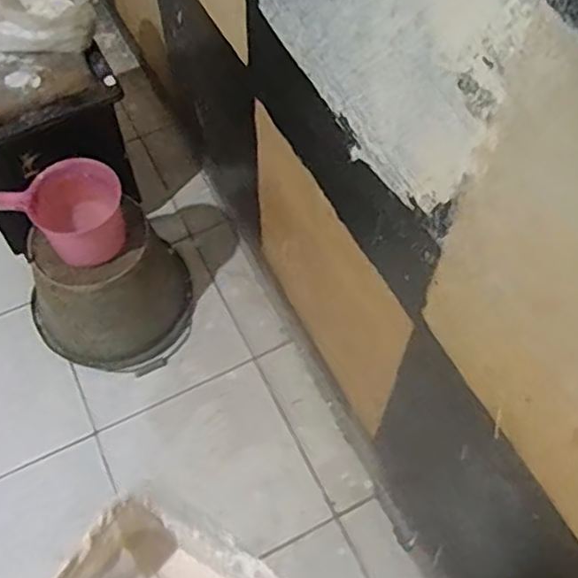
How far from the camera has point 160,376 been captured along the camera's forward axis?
124.8 cm

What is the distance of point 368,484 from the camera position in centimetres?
115.8

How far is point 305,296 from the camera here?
1140mm

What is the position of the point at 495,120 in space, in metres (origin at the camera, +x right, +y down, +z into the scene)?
(0.138, -0.113, 0.463)

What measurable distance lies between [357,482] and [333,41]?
0.756m

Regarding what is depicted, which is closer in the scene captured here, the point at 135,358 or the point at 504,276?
the point at 504,276

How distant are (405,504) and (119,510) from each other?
81.0 cm

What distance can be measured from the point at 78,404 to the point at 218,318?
0.287 metres

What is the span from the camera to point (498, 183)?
0.495 meters

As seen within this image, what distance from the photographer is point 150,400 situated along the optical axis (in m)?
1.231

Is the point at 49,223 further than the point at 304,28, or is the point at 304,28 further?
the point at 49,223

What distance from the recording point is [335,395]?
1228 millimetres

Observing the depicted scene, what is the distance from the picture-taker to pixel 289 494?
3.814 feet

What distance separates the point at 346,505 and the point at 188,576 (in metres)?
0.782

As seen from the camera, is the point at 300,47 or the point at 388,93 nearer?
the point at 388,93

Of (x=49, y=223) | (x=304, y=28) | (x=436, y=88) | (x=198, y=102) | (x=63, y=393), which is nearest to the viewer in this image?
(x=436, y=88)

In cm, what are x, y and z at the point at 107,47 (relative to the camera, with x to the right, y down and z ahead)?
(-45.3, -60.3, 167.6)

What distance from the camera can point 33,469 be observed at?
1.163 meters

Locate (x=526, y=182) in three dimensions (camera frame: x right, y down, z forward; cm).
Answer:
(15.7, -7.1, 46.5)

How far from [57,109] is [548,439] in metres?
0.842

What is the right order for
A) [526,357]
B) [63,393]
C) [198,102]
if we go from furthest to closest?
[198,102] > [63,393] > [526,357]

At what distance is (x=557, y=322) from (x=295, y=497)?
0.739 meters

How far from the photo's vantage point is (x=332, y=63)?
2.168ft
